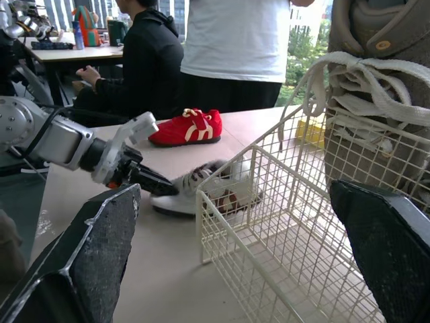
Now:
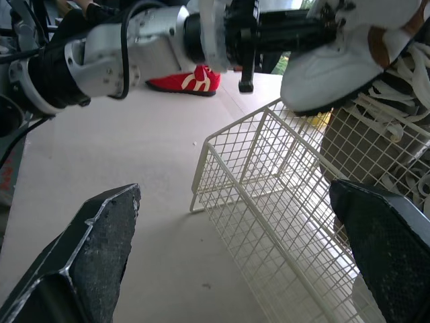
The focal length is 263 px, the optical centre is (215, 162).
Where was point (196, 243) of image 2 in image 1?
[209, 299]
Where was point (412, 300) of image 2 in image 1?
on the gripper
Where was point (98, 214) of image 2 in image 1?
on the gripper
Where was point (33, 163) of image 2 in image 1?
[45, 237]
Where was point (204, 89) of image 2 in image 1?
[208, 137]
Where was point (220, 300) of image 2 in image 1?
out of view
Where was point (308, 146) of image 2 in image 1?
[301, 178]
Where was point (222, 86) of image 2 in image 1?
[226, 130]
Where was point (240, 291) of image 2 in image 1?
out of view
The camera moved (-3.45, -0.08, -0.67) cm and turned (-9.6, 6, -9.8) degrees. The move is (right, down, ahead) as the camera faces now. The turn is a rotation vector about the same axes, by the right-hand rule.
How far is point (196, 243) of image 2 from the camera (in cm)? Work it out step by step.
In image 1: (209, 299)
Lens distortion: small
Corrected for the turn = (209, 299) rotated by (9.6, -6, 9.8) degrees = (164, 243)
Disparity in x = 164 - 196 = -32 px
Pixels from centre = 164 - 215 = -51 px
Depth = (focal length * move right - pixels from centre * move ahead) / disparity = (263 * (-3.45) - (-51) * (-0.67)) / (-32) = (-907.35 - 34.17) / (-32) = -941.52 / (-32) = 29.4 cm
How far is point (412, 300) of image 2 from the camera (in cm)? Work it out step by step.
In image 1: it moves with the camera, so can't triangulate
Depth by eye ≈ 6.2 cm
